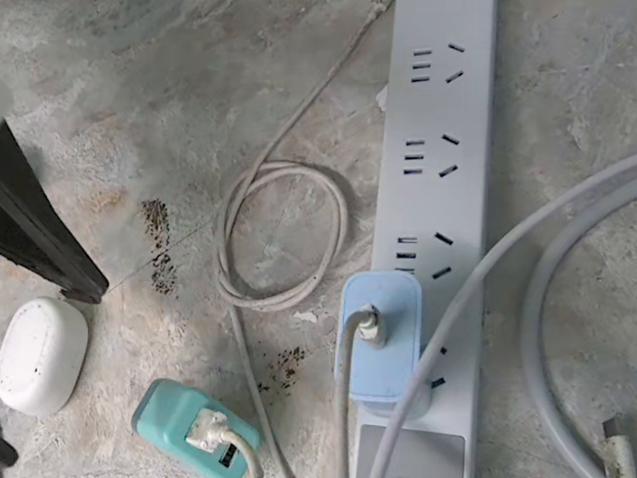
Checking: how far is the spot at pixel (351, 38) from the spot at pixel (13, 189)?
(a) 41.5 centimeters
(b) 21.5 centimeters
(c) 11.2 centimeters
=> b
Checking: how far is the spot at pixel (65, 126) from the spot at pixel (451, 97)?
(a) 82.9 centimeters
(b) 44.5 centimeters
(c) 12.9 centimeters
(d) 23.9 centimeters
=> d
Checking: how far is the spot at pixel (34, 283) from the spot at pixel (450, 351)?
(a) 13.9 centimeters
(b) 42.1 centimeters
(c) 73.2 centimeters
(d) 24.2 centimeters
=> d
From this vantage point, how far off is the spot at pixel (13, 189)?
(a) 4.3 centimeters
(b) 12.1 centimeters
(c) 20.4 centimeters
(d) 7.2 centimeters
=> c
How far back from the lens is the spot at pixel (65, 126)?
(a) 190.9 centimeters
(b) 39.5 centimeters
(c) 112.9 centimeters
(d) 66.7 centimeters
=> b
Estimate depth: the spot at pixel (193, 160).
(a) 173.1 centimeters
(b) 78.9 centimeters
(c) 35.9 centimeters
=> c
